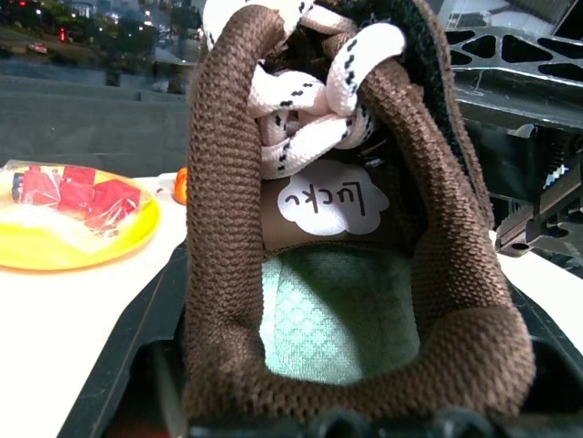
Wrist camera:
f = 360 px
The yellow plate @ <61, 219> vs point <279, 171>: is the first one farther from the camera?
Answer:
yes
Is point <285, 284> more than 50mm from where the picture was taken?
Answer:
yes
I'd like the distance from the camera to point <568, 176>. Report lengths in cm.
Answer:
9.6
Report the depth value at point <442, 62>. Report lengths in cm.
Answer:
6.2
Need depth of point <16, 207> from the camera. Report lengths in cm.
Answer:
33.2
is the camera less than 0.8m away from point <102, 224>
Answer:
yes
